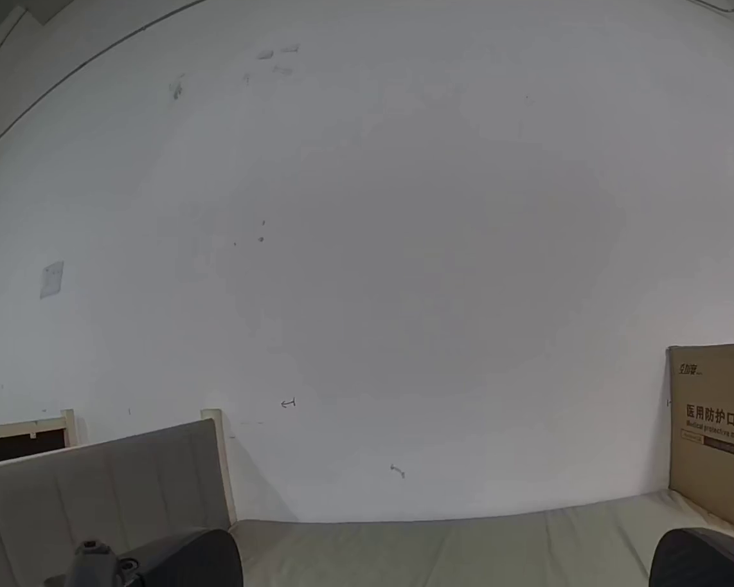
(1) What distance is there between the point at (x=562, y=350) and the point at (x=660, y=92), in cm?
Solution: 120.9 cm.
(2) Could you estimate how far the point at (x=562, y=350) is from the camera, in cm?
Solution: 97.5 cm.
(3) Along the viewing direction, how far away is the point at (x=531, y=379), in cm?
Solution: 97.7 cm.
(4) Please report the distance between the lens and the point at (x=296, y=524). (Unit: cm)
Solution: 99.5 cm.
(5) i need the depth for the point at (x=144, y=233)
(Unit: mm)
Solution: 1360 mm.
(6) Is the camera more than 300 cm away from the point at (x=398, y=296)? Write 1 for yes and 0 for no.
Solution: 0
